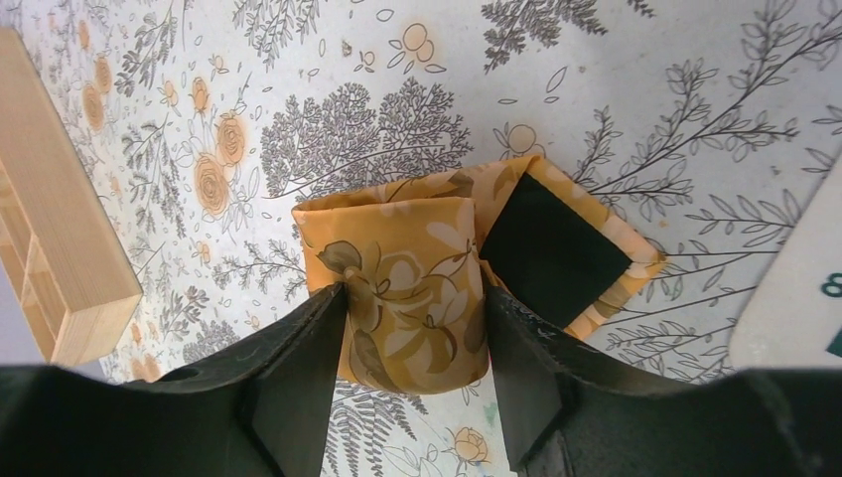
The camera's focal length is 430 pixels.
(1) Is the floral cloth located at (393, 236) positioned less than 20 millimetres from the arm's fingertips?
Solution: nope
